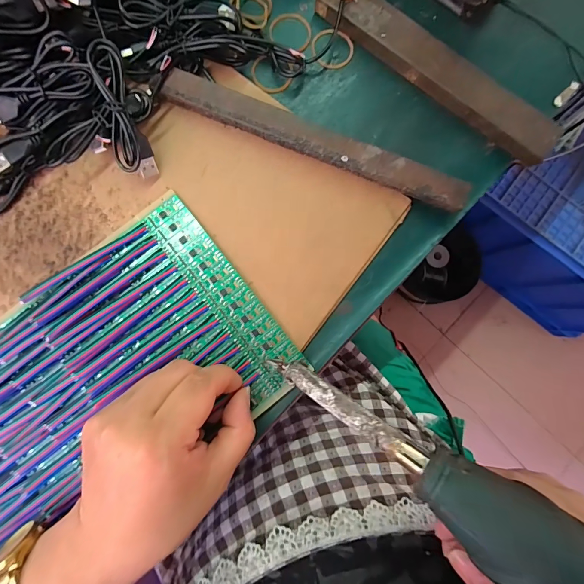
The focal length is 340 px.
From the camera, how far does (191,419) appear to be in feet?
0.59

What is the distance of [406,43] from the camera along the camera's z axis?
0.25m

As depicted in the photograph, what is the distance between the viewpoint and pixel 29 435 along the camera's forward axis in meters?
0.23

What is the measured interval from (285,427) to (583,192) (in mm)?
822

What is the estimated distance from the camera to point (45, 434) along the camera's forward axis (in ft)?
0.74

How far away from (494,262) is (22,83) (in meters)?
1.05

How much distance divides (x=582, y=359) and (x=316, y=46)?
121.1cm

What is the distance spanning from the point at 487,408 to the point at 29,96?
3.990ft

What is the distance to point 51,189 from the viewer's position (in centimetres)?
24.0

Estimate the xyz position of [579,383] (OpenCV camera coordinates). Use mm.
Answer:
(853, 269, 1061)

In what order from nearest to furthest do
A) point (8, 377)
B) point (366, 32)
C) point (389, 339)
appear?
point (8, 377)
point (366, 32)
point (389, 339)

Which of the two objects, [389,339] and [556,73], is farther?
[389,339]

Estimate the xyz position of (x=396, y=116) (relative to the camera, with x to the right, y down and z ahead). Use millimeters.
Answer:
(81, -138, 264)

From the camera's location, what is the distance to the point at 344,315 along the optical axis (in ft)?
0.82

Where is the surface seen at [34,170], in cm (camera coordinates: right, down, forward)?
(-18.4, -8.7, 23.3)

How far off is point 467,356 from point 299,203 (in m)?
0.96

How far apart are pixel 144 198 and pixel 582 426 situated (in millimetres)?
1328

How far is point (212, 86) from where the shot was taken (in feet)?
0.77

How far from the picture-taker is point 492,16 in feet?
0.88

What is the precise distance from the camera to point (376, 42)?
0.830 ft

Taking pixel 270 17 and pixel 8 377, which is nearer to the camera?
pixel 8 377

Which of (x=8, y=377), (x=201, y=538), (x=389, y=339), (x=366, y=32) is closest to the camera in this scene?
(x=8, y=377)
